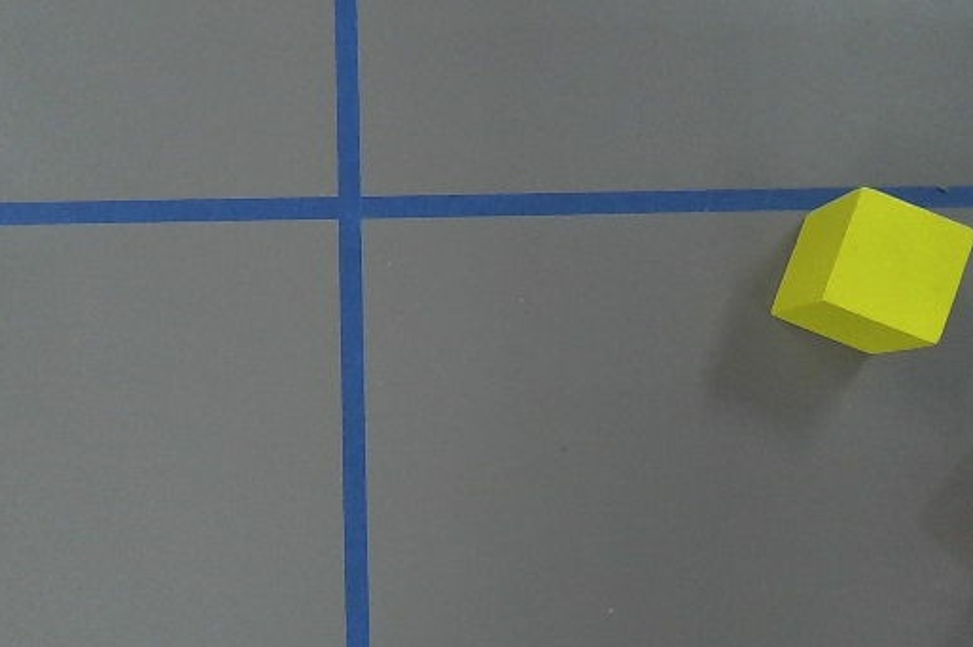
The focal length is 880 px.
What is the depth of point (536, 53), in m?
0.394
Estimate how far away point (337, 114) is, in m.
0.390
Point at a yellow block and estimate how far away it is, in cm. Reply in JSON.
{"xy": [877, 263], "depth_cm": 34.3}
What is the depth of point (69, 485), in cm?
37.8
